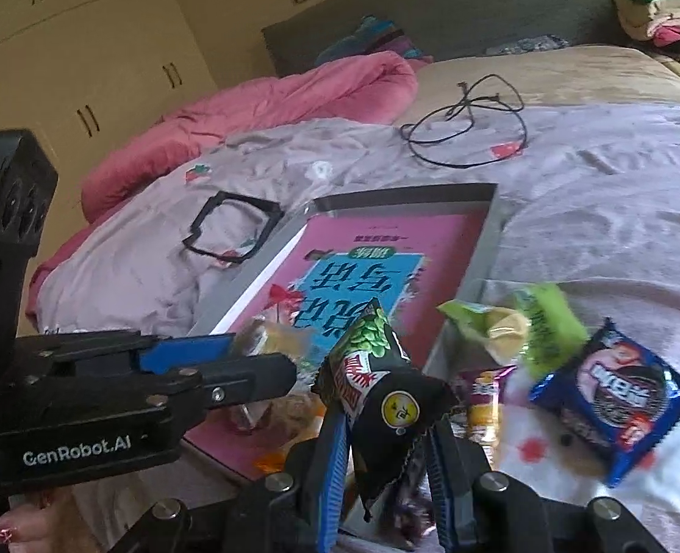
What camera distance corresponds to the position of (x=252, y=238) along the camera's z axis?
1.698ft

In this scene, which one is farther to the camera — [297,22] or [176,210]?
[297,22]

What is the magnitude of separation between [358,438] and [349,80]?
1008 millimetres

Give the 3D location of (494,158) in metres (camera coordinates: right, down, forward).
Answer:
(0.191, -0.155, 0.431)

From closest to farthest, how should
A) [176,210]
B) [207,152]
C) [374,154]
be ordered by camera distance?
[176,210] < [374,154] < [207,152]

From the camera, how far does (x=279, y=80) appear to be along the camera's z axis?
104.3 cm

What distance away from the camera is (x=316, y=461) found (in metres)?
0.083

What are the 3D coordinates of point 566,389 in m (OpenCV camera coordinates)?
(0.112, 0.055, 0.154)

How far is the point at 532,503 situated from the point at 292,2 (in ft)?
9.141

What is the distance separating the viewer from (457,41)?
64.65 inches

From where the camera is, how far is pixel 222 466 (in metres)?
0.210

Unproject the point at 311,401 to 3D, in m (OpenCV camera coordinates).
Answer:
(-0.016, 0.067, 0.193)

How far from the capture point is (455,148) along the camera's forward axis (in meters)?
0.509

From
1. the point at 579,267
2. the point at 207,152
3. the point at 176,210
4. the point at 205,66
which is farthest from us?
the point at 205,66

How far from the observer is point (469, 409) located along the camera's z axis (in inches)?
6.73

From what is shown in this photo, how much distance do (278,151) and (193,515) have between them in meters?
0.641

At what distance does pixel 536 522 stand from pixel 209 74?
10.872ft

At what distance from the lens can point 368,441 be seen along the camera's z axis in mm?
104

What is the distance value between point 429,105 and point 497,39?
3.927ft

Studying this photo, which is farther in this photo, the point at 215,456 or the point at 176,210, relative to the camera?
the point at 176,210

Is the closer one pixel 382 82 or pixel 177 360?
pixel 177 360

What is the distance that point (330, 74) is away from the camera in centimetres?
95.0

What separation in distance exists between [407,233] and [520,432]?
8.89 inches
